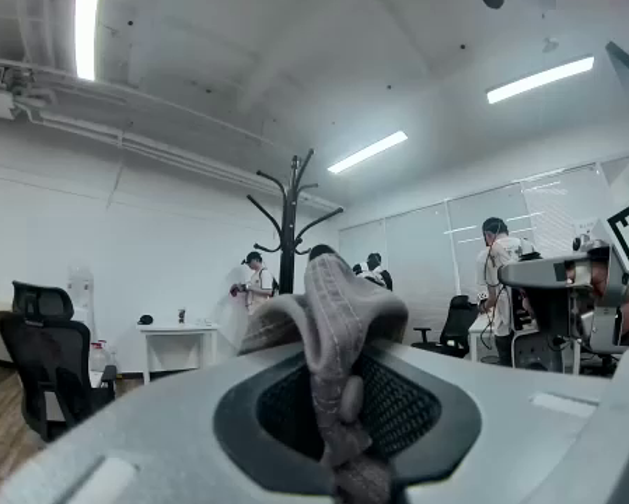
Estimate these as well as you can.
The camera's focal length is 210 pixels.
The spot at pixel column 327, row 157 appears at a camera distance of 413 cm.
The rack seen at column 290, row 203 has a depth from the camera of 85 cm.
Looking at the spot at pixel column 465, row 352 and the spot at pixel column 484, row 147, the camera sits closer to the spot at pixel column 465, row 352.
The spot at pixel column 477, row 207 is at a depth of 262 cm.
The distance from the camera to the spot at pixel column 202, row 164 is 266 cm.
